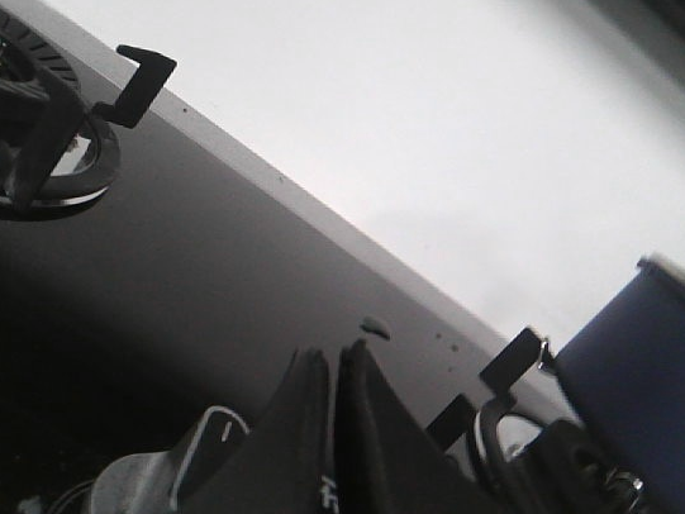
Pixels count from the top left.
Say the depth of the spot at 591,267.
a. 117.7 cm b. 62.2 cm c. 32.8 cm d. 17.3 cm
b
Say how far the spot at 460,460 is from the spot at 591,267.
a. 34.2 cm b. 19.1 cm
a
What's the distance to the spot at 460,460 from the camera position?
a. 22.9 cm b. 15.1 cm c. 9.9 cm d. 35.0 cm
d
What's the camera's distance to the spot at 666,360?
a. 16.2 cm b. 31.8 cm c. 62.6 cm
b
What is the true 3D distance from the spot at 652,295 to the spot at 342,68?
a. 14.9 cm b. 31.0 cm
b
